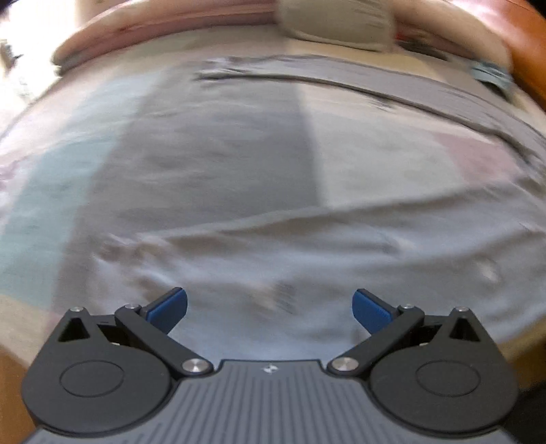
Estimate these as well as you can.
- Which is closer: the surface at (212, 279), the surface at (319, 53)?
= surface at (212, 279)
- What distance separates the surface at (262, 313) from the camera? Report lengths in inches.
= 6.1
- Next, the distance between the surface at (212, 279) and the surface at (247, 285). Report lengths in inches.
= 1.0
